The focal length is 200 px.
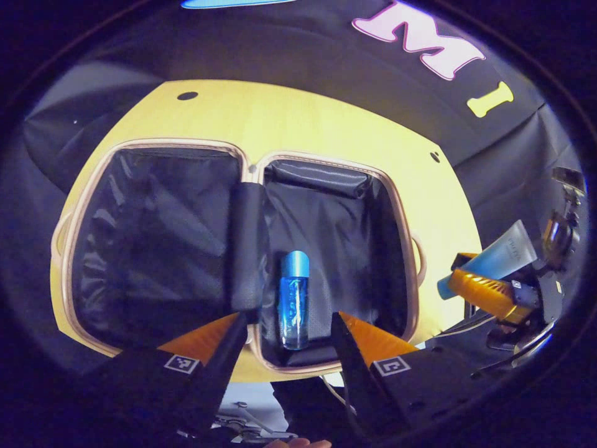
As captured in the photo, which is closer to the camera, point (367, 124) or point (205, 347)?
point (205, 347)

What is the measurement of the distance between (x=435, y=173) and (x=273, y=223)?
1.938 feet

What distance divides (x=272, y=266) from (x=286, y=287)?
4.1 centimetres

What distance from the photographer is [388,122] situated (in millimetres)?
558

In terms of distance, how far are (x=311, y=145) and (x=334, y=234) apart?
8.91 inches

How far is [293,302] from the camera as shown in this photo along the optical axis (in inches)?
8.78

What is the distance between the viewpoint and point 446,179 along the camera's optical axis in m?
0.556

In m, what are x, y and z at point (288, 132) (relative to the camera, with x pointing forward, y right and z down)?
(0.391, -0.019, -0.227)

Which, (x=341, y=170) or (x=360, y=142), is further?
(x=360, y=142)

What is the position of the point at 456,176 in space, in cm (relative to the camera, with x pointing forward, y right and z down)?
(61.1, 65.9, -22.7)

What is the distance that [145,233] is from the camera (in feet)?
0.631

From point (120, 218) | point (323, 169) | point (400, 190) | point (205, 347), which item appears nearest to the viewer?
point (205, 347)

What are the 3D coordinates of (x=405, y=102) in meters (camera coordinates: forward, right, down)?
(0.456, 0.345, -0.440)

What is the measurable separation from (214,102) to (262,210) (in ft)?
1.255

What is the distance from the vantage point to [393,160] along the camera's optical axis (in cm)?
46.7

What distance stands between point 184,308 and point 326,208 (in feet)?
0.850

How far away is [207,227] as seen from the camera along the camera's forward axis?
21.5cm

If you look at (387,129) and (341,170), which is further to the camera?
(387,129)

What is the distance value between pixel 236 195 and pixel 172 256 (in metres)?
0.112

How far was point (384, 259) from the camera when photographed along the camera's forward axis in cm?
28.4

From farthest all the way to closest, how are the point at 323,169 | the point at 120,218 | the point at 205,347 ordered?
the point at 323,169 → the point at 120,218 → the point at 205,347

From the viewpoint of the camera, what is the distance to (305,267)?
243 mm

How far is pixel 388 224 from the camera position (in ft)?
0.939
